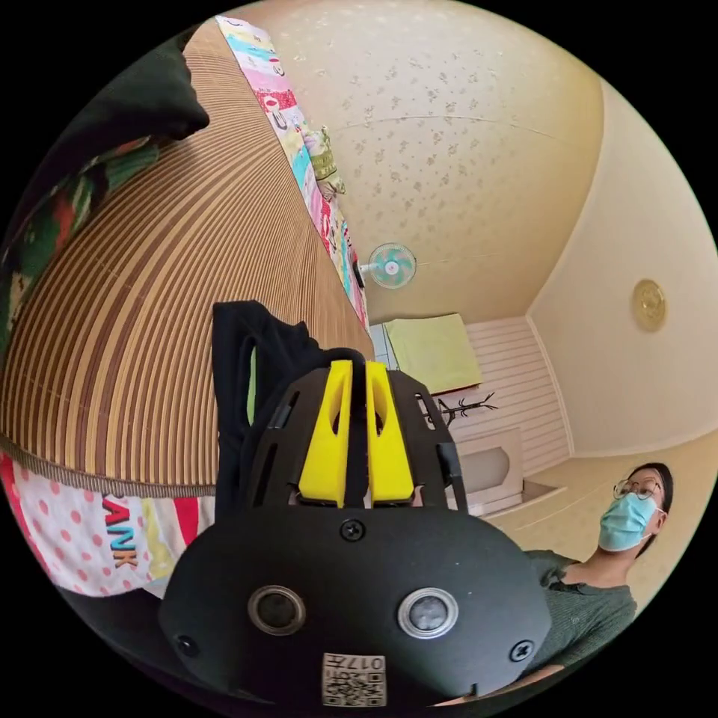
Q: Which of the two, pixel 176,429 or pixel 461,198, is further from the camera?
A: Pixel 461,198
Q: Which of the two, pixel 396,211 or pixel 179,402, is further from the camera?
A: Pixel 396,211
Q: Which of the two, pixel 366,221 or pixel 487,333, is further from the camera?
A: Pixel 487,333
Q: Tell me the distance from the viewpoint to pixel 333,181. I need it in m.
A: ~1.02 meters
